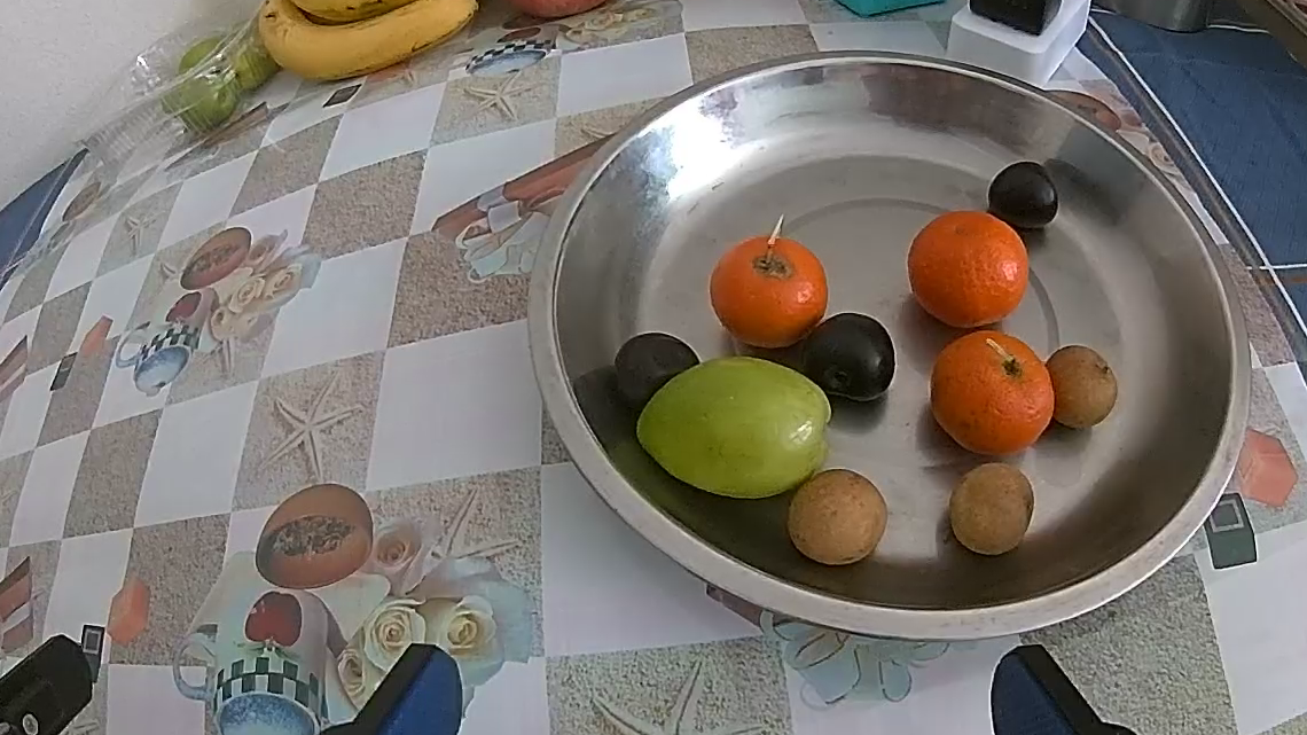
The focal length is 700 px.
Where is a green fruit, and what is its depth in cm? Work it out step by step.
Position in the image: (740, 429)
Opposite edges: (641, 415), (826, 438)
Apparent size = √((826 - 641)² + (438 - 415)²) = 186 px
Actual size ≈ 5.1 cm
Distance from the camera = focal length · actual size / apparent size = 700 · 5.1 / 186 = 19.2 cm
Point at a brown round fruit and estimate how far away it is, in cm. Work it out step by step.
Position in the image: (836, 511)
Opposite edges: (787, 517), (886, 517)
Apparent size = 886 - 787 = 99 px
Actual size ≈ 2.6 cm
Distance from the camera = focal length · actual size / apparent size = 700 · 2.6 / 99 = 18.4 cm
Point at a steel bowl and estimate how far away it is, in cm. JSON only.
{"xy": [854, 149], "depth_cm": 26.4}
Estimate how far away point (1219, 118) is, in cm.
27.3
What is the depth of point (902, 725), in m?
0.17
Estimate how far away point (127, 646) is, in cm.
19.8
